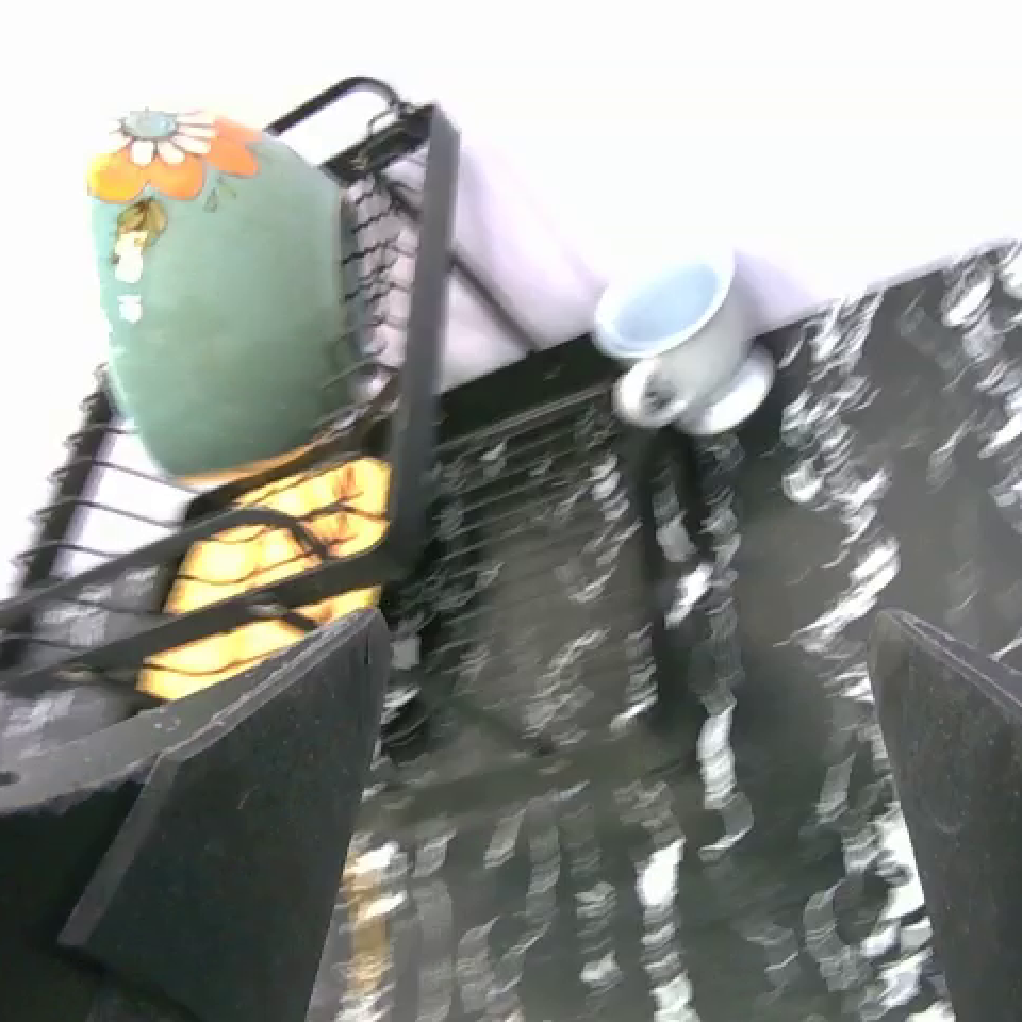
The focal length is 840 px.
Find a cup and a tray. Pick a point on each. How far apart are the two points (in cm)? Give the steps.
Cup: pixel (678, 324), depth ≈ 51.0 cm
Tray: pixel (81, 622), depth ≈ 32.7 cm
Difference across the image ≈ 29.3 cm
Depth difference = 51.0 - 32.7 = 18.3 cm
Distance = √(difference across the image² + depth difference²) = √(29.3² + 18.3²) = 34.5 cm
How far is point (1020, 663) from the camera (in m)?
0.390
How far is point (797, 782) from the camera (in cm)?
41.0
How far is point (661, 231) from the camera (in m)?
0.509
